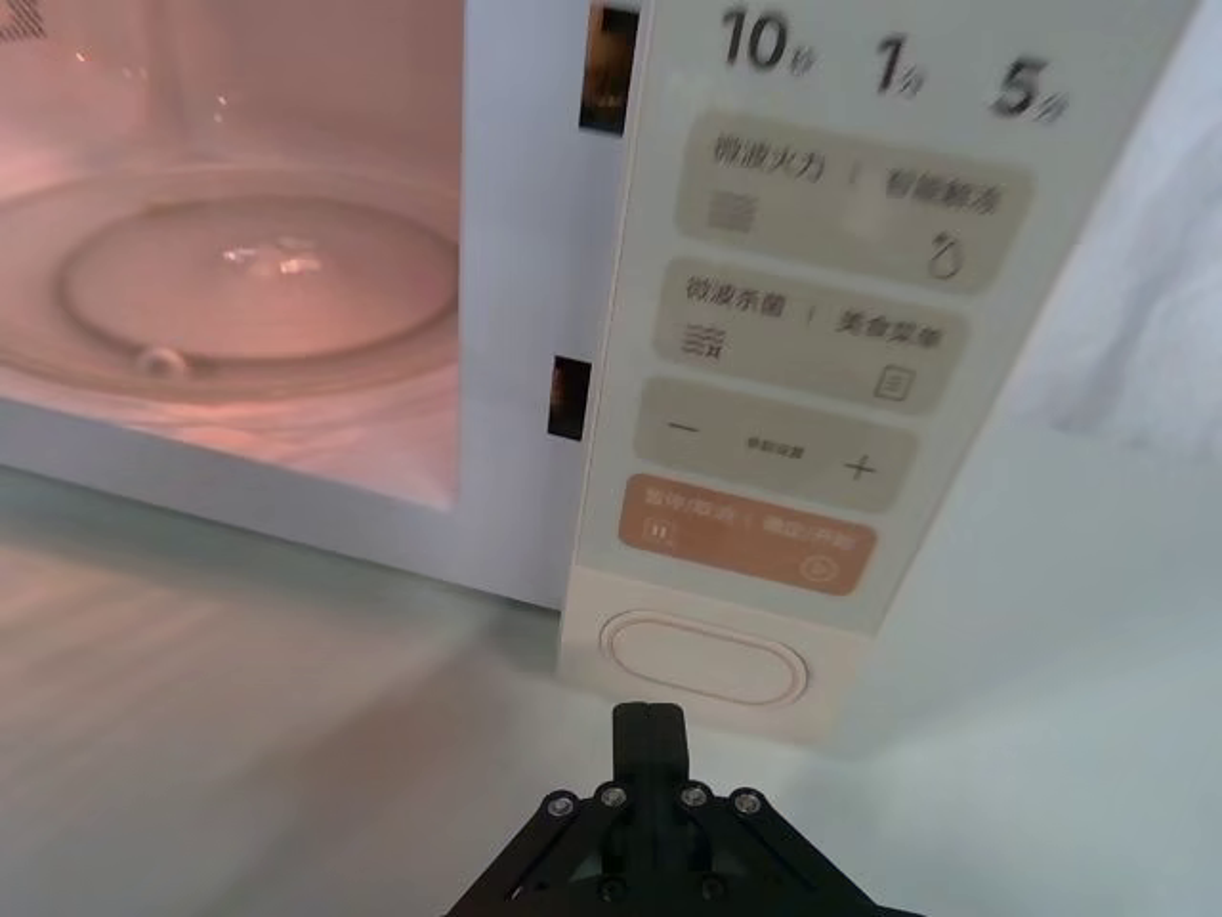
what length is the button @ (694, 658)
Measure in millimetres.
Roughly 58 millimetres.
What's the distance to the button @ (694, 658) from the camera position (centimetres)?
Roughly 20.9 centimetres.
